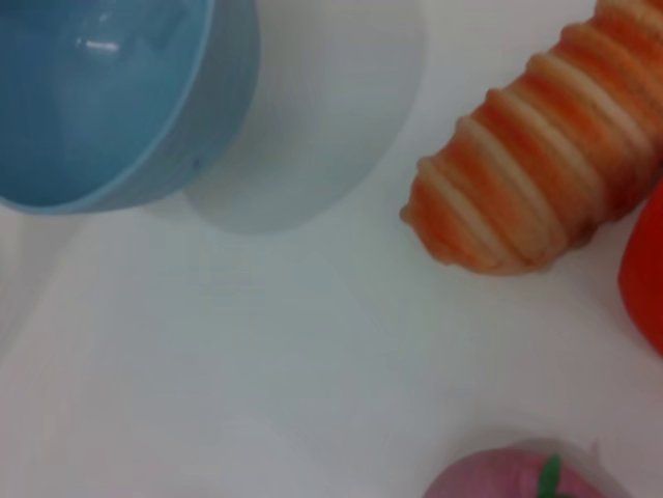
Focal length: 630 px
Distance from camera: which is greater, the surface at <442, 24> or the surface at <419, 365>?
The surface at <442, 24>

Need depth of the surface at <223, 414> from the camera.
29.5 cm

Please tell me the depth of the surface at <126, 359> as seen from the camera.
33.6 cm

